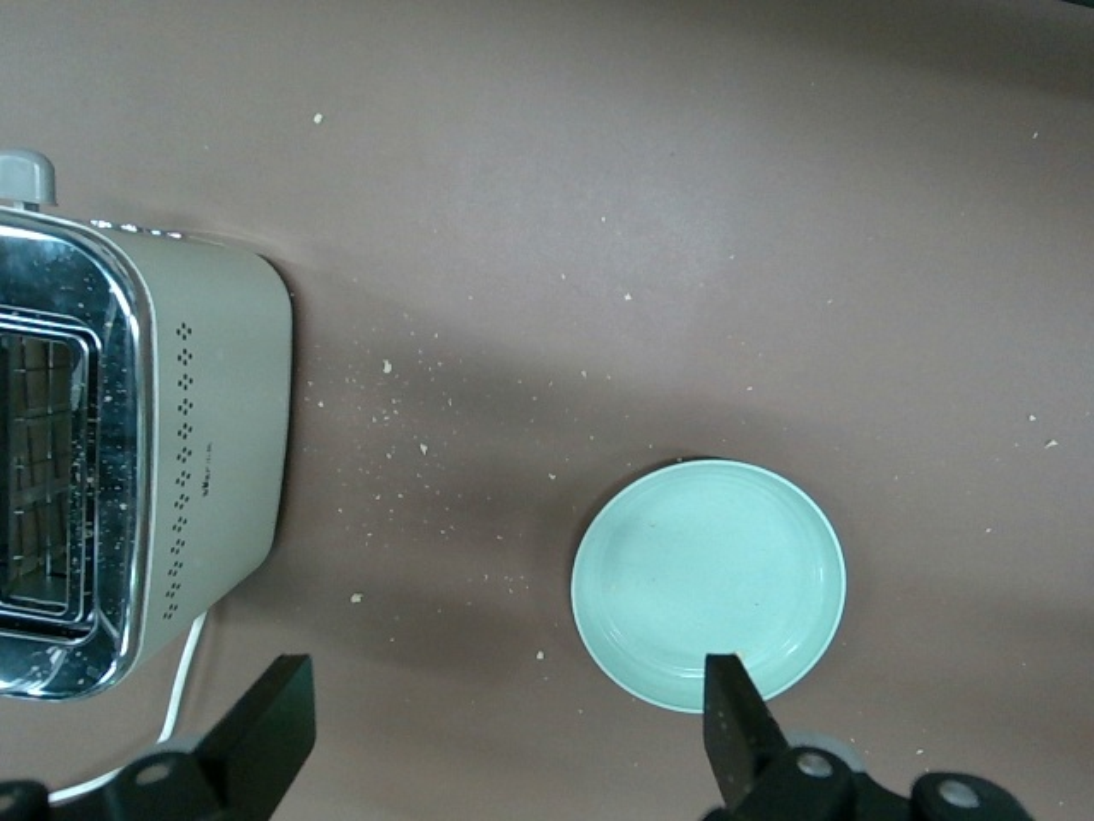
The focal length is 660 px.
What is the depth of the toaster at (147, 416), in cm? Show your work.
True size ≈ 22.9 cm
Edge pixels: (147, 231), (147, 659)
Size in pixels = 659 - 231 = 428 px
Distance = focal length · true size / size in pixels = 660 · 22.9 / 428 = 35.3 cm
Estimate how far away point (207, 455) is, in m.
0.38
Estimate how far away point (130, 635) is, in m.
0.34
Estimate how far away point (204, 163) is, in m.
0.47
